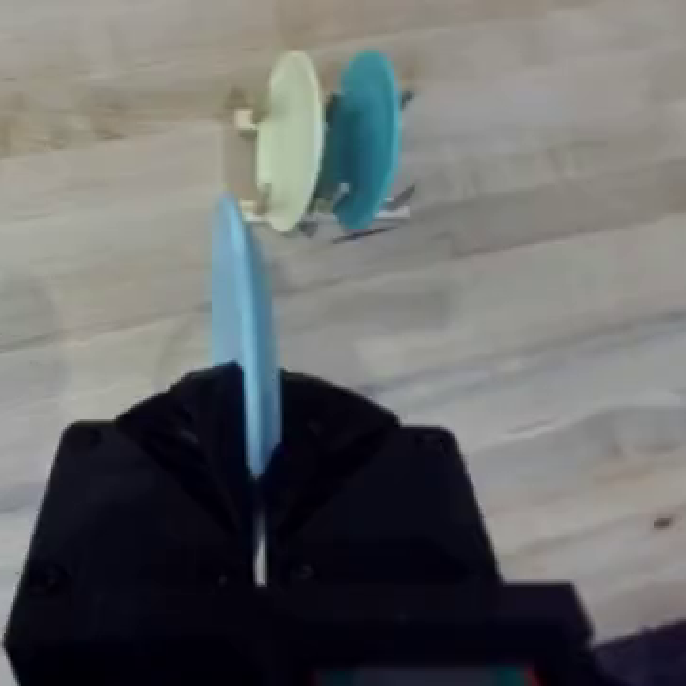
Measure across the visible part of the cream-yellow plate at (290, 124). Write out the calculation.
Actual size: about 11.0 cm
Edges: (287, 229), (293, 52)
Size in pixels = sqrt((293 - 287)^2 + (229 - 52)^2) = 177 px
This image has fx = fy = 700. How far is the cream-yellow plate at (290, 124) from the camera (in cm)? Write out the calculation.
Distance = focal length * actual size / size in pixels = 700 * 11.0 / 177 = 43.5 cm
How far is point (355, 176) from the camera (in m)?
0.464
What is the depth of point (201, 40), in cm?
52.1
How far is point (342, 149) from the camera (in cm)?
48.7
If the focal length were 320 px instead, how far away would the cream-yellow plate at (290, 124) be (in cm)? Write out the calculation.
Distance = focal length * actual size / size in pixels = 320 * 11.0 / 177 = 19.9 cm
